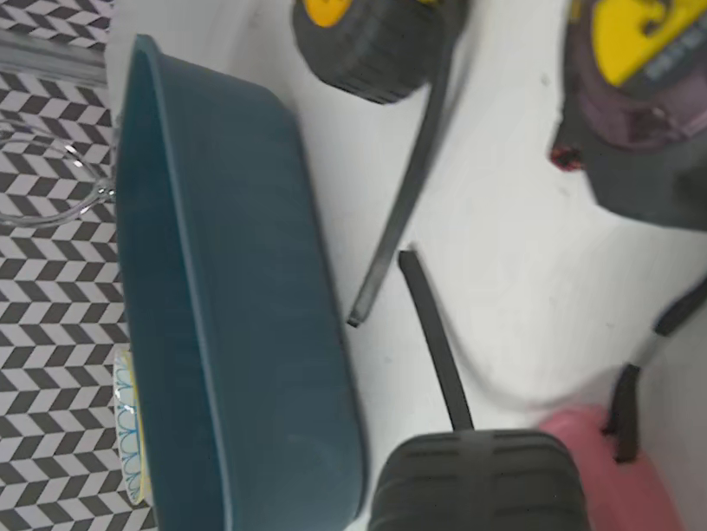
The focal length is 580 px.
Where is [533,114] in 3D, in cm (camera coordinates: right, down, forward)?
(5.1, -3.8, 16.3)

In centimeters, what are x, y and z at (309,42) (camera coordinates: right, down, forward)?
(-1.2, -6.5, 20.9)

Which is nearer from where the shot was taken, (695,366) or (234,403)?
(695,366)

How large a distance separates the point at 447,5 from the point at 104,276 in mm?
694

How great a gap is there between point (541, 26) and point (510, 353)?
0.08m

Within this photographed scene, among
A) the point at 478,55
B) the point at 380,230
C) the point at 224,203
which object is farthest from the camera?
the point at 224,203

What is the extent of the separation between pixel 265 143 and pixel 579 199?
6.91 inches

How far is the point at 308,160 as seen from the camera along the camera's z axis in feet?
0.96

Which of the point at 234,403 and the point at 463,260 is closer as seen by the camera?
the point at 463,260

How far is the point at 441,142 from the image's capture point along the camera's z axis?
7.80 inches

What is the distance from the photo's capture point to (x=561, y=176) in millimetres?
153

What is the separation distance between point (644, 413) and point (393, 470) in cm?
8.0

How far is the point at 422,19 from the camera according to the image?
7.38 inches

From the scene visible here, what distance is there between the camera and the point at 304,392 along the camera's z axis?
24.4 centimetres

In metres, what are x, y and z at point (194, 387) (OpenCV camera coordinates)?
(-0.100, 0.077, 0.390)

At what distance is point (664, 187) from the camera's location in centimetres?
9.3

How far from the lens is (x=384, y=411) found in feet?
0.77

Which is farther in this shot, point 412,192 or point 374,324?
point 374,324

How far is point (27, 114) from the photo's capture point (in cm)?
79.4

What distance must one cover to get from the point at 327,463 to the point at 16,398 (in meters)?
0.61

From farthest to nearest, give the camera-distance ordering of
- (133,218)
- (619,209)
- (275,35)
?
(133,218) > (275,35) > (619,209)

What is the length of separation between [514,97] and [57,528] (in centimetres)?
72.4

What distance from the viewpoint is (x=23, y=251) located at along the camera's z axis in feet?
2.49
